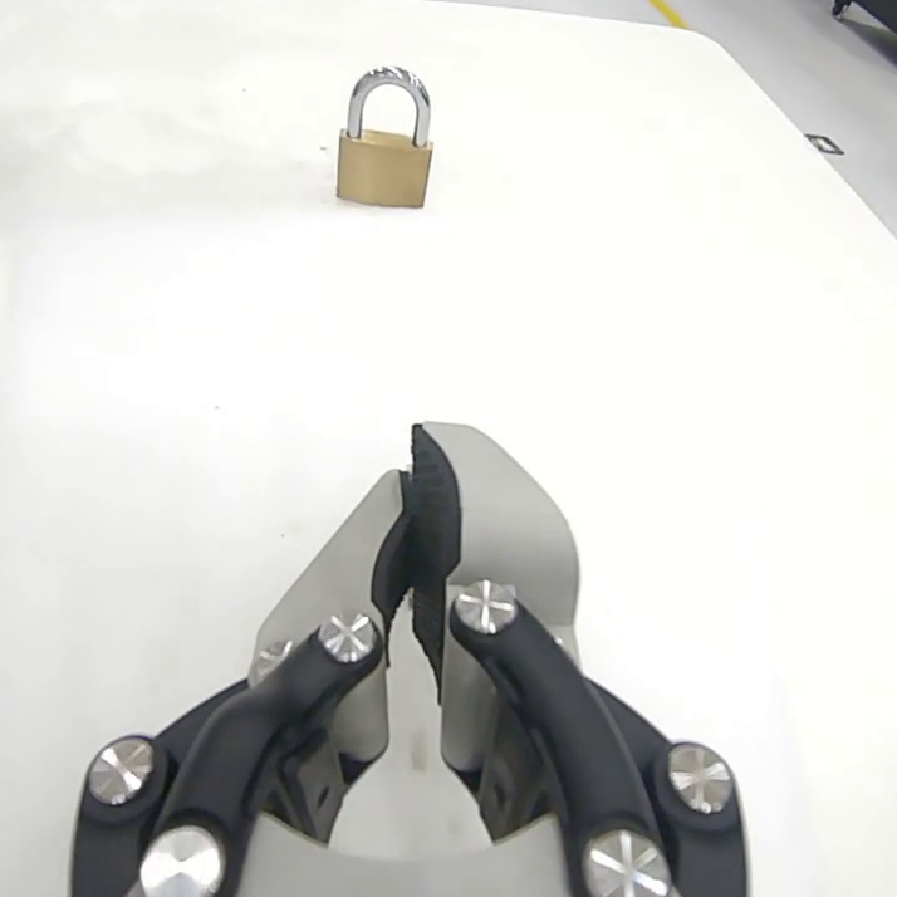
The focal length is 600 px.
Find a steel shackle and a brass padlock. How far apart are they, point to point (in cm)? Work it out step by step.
Steel shackle: at (377, 78), depth ≈ 26.8 cm
Brass padlock: at (377, 165), depth ≈ 29.3 cm
Difference across the image ≈ 2.8 cm
Depth difference = 29.3 - 26.8 = 2.5 cm
Straight-line distance = √(difference across the image² + depth difference²) = √(2.8² + 2.5²) = 3.8 cm
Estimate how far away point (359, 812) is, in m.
0.157
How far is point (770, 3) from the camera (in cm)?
310.5
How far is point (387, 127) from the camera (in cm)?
35.0
